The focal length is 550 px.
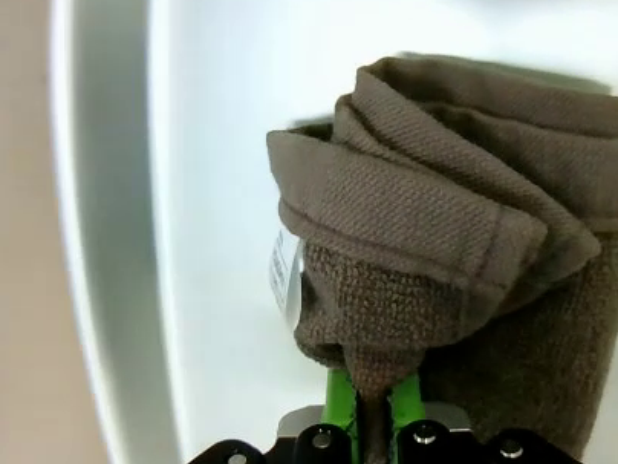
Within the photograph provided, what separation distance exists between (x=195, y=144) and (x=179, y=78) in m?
0.019

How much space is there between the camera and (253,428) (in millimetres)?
186

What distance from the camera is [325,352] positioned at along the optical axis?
0.128m

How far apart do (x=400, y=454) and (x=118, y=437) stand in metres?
0.118

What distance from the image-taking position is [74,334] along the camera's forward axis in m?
0.199

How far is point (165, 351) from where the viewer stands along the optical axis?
0.183 metres

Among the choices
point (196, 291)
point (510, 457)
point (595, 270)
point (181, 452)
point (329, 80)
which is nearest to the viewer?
point (510, 457)

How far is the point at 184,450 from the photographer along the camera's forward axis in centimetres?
19.9

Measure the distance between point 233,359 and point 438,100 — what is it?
104mm

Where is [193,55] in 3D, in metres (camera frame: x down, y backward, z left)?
(-0.048, -0.145, 0.032)

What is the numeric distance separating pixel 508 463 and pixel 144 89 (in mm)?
130

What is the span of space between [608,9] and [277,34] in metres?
0.084

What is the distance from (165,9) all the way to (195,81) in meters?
0.022

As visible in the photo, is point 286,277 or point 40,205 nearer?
point 286,277

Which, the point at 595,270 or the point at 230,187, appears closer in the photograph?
the point at 595,270

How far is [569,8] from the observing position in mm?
117

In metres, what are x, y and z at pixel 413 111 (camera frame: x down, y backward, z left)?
(-0.025, -0.113, -0.022)

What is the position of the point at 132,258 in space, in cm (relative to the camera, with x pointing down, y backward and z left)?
(0.8, -16.4, 5.4)

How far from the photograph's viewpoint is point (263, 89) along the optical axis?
144mm

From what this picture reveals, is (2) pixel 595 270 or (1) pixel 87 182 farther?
(1) pixel 87 182

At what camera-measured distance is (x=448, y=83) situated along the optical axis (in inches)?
4.97

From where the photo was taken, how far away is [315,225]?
12.0 centimetres

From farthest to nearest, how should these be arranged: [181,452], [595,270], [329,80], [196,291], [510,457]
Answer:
[181,452]
[196,291]
[329,80]
[595,270]
[510,457]
